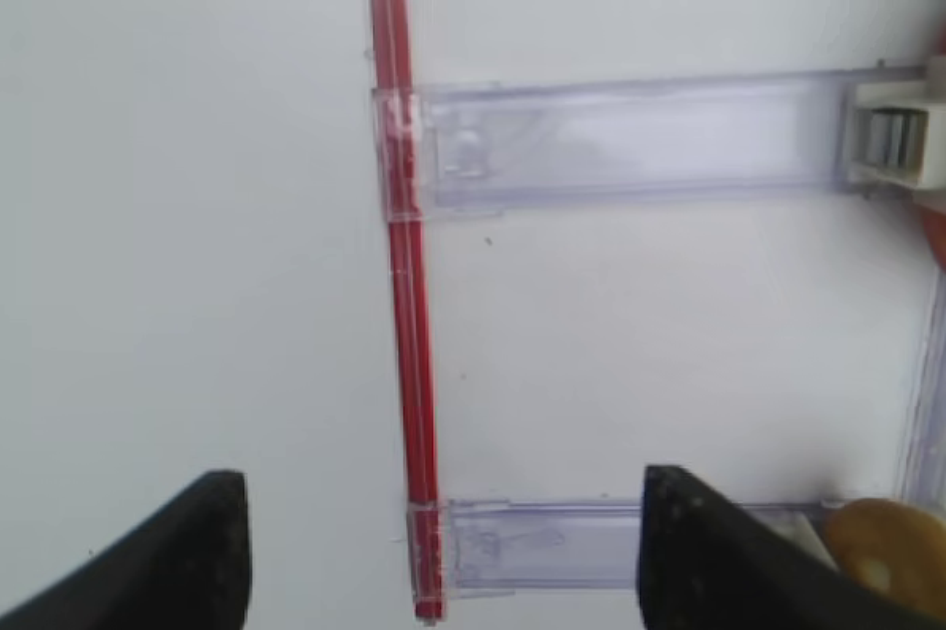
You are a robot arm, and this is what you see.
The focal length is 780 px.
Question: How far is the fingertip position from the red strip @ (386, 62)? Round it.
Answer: 15 cm.

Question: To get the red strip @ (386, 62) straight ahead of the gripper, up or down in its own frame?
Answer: Up.

